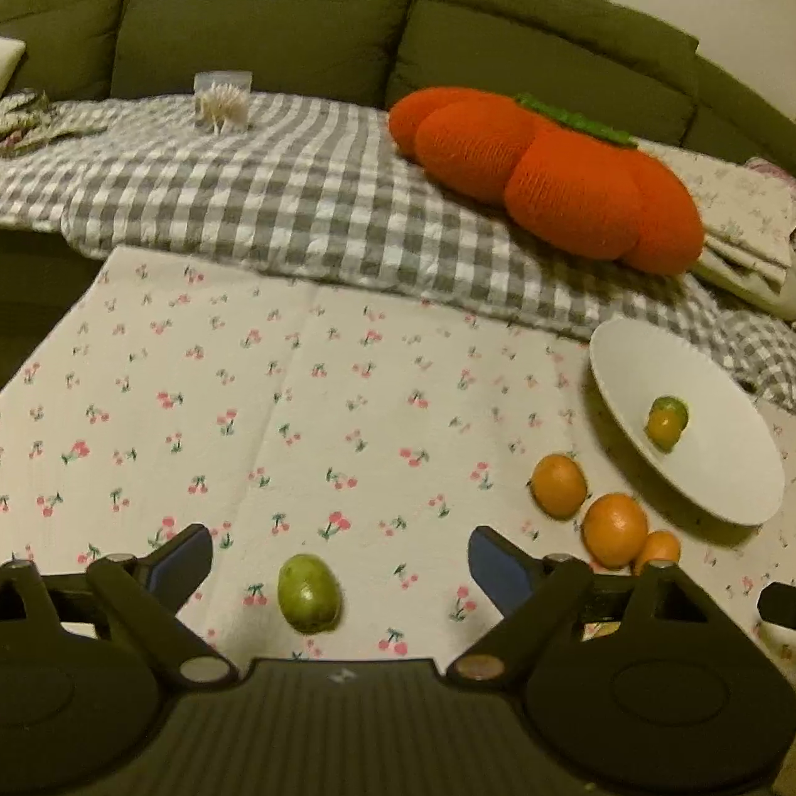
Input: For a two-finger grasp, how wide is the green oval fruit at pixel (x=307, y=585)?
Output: 2.7 cm, roughly.
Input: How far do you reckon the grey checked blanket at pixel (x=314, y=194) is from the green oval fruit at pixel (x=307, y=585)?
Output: About 32.0 cm apart.
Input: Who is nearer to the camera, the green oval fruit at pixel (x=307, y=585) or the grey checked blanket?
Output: I'd say the green oval fruit.
